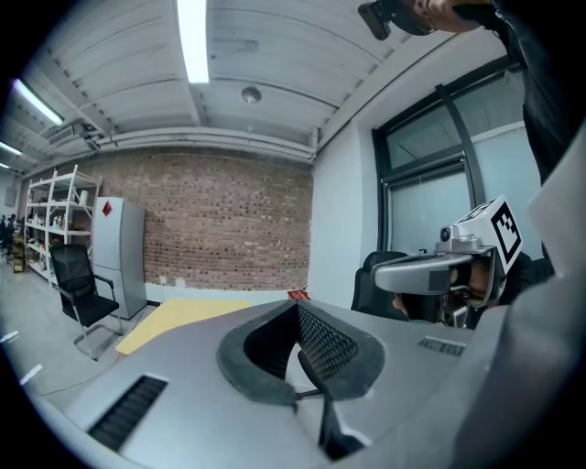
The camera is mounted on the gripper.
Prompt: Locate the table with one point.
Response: <183, 317>

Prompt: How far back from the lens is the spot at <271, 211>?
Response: Approximately 2.08 m.

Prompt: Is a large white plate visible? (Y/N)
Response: N.

